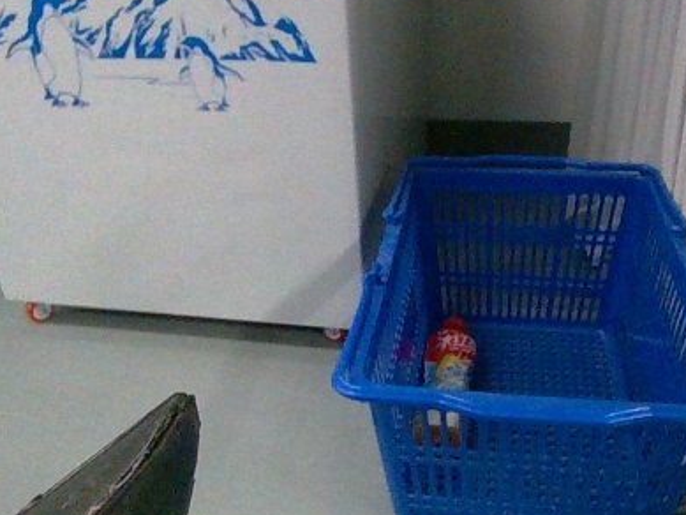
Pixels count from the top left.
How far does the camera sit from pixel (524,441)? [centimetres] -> Looks like 58.7 cm.
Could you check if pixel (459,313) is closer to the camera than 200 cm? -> yes
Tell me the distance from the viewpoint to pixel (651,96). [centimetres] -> Its depth is about 88.5 cm.
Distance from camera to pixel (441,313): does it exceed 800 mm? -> yes
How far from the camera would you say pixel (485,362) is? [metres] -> 0.896 m or so.
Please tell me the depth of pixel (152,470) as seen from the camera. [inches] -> 3.4 in from the camera.
